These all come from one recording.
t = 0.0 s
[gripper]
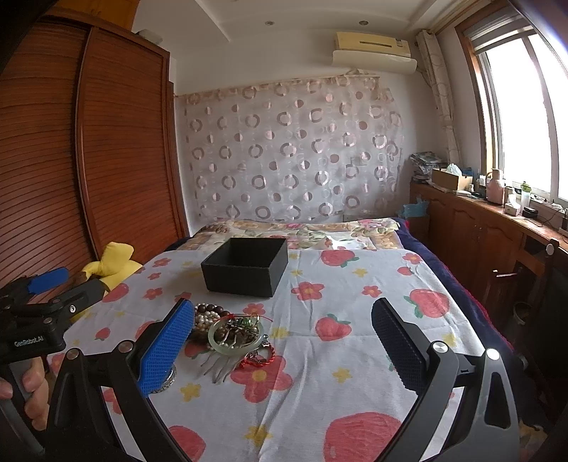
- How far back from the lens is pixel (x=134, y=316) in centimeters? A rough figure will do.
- 30 centimetres from the camera.
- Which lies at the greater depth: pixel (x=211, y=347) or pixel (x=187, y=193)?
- Pixel (x=187, y=193) is farther.
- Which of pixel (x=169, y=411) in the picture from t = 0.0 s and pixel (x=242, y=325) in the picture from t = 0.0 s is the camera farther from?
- Pixel (x=242, y=325) in the picture from t = 0.0 s is the farther one.
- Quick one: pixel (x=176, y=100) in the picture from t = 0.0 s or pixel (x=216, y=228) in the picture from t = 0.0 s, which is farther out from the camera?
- That's pixel (x=176, y=100) in the picture from t = 0.0 s.
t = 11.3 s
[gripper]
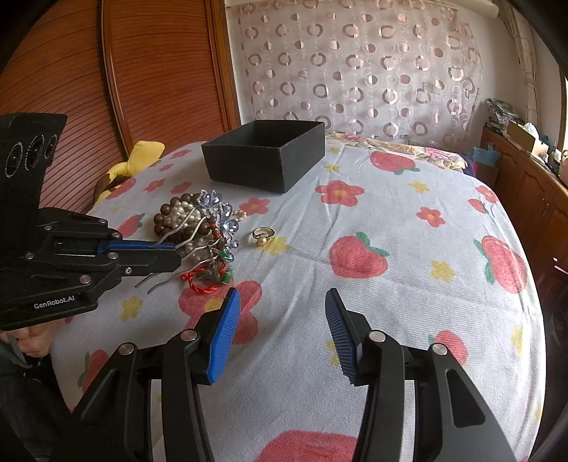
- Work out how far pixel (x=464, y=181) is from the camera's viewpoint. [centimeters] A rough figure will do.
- Its depth is about 25 centimetres.
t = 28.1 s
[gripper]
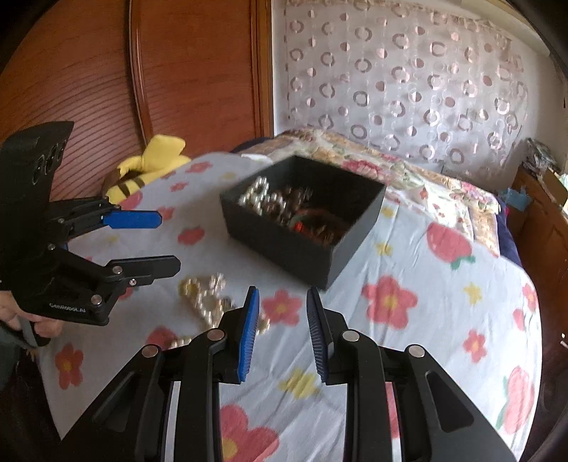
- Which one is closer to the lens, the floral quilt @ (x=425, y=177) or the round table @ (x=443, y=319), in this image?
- Going with the round table.
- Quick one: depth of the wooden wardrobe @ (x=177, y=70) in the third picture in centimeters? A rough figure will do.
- I'd estimate 62 centimetres.
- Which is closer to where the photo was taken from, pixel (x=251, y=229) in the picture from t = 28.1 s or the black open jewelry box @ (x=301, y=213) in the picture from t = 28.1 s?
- Pixel (x=251, y=229) in the picture from t = 28.1 s sits closer.
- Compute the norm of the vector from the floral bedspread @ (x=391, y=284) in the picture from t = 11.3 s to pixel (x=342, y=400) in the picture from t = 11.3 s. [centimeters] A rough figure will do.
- Close to 9 centimetres.
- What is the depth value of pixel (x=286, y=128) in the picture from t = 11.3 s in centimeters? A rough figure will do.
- Estimated at 31 centimetres.
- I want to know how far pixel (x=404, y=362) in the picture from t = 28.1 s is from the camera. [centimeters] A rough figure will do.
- Approximately 6 centimetres.
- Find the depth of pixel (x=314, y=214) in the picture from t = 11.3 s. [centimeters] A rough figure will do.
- It's about 22 centimetres away.
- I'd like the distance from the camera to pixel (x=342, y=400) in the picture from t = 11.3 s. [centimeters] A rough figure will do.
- Estimated at 9 centimetres.
